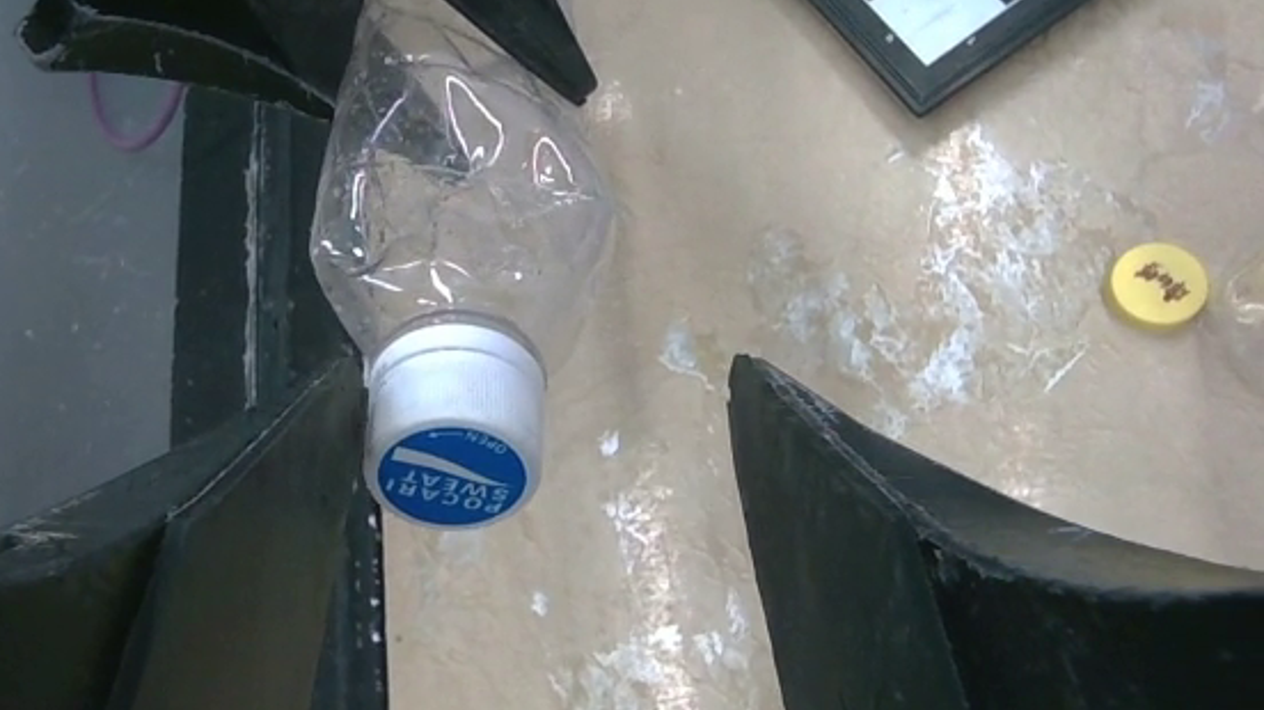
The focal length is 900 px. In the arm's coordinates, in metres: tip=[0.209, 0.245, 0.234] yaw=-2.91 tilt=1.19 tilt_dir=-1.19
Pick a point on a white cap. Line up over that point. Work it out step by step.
White cap: at (456, 388)
Going straight down, the gripper lands at: (546, 381)
Error right in the image: about -0.012 m
Error up in the image: about -0.002 m
Image right, in the arm's axes = (cos(yaw), sin(yaw)) = (cos(-2.91), sin(-2.91)) = (-0.973, -0.230)
Image up, in the arm's axes = (-sin(yaw), cos(yaw)) = (0.230, -0.973)
Move = error right * image right + error up * image up = -0.012 * (-0.973, -0.230) + (-0.002) * (0.230, -0.973) = (0.011, 0.005) m
Target = tip + move = (0.209, 0.245) + (0.011, 0.005) = (0.220, 0.250) m
Length of the move = sqrt(0.011^2 + 0.005^2) = 0.012 m
Lined up to begin with (within 0.02 m)? 0.012 < 0.02, so yes
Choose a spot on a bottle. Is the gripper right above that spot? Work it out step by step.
Bottle: at (463, 223)
Going straight down, the gripper lands at: (546, 381)
Error right in the image: about -0.022 m
Error up in the image: about 0.035 m
Image right, in the arm's axes = (cos(yaw), sin(yaw)) = (cos(-2.91), sin(-2.91)) = (-0.973, -0.230)
Image up, in the arm's axes = (-sin(yaw), cos(yaw)) = (0.230, -0.973)
Move = error right * image right + error up * image up = -0.022 * (-0.973, -0.230) + 0.035 * (0.230, -0.973) = (0.029, -0.029) m
Target = tip + move = (0.209, 0.245) + (0.029, -0.029) = (0.238, 0.216) m
Length of the move = sqrt(0.029^2 + (-0.029)^2) = 0.041 m
Lined up (within 0.02 m)? 0.041 >= 0.02, so no
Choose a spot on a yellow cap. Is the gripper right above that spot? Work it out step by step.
Yellow cap: at (1159, 280)
Going straight down, the gripper lands at: (546, 381)
Error right in the image: about 0.148 m
Error up in the image: about 0.060 m
Image right, in the arm's axes = (cos(yaw), sin(yaw)) = (cos(-2.91), sin(-2.91)) = (-0.973, -0.230)
Image up, in the arm's axes = (-sin(yaw), cos(yaw)) = (0.230, -0.973)
Move = error right * image right + error up * image up = 0.148 * (-0.973, -0.230) + 0.060 * (0.230, -0.973) = (-0.130, -0.092) m
Target = tip + move = (0.209, 0.245) + (-0.130, -0.092) = (0.079, 0.153) m
Length of the move = sqrt((-0.130)^2 + (-0.092)^2) = 0.159 m
Lined up (within 0.02 m)? 0.159 >= 0.02, so no
